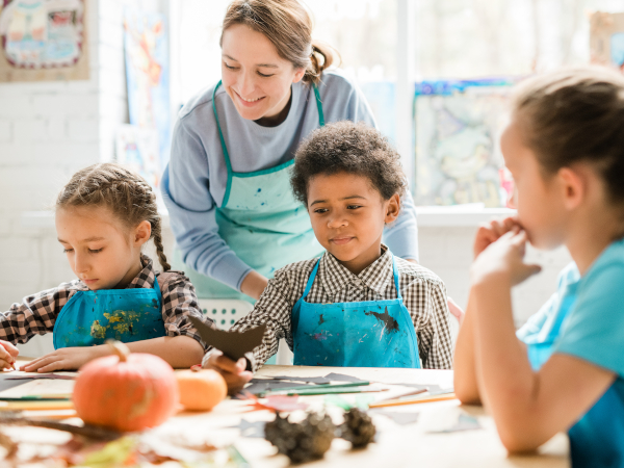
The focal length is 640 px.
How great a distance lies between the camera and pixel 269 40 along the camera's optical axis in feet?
4.82

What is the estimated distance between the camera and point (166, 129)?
291 centimetres

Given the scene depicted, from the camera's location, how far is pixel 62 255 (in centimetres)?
270

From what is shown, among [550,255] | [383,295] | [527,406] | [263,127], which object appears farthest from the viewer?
[550,255]

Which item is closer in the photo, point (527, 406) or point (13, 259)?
point (527, 406)

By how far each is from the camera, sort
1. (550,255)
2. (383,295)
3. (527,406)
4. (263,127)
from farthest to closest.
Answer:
(550,255)
(263,127)
(383,295)
(527,406)

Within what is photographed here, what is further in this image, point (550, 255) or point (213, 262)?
point (550, 255)

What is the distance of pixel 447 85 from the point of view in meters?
2.62

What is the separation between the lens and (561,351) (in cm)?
67

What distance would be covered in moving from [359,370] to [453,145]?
173 centimetres

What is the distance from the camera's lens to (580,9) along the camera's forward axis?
2.51 m

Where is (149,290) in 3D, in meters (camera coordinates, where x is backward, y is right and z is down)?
(-1.34, -0.34, 0.12)

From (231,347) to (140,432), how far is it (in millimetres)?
257

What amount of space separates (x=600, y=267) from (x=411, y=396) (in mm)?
335

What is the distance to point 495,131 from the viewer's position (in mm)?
2576

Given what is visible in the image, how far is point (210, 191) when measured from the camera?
1740 millimetres

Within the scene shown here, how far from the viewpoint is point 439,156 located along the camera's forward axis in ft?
8.63

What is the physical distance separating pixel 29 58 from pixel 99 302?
1711 mm

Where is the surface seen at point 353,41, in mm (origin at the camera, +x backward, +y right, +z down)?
(-2703, 175, -819)

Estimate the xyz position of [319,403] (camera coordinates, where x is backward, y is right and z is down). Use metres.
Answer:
(-0.86, 0.01, 0.23)

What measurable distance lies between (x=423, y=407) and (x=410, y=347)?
1.29 feet

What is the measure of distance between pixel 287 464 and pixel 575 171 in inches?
18.3
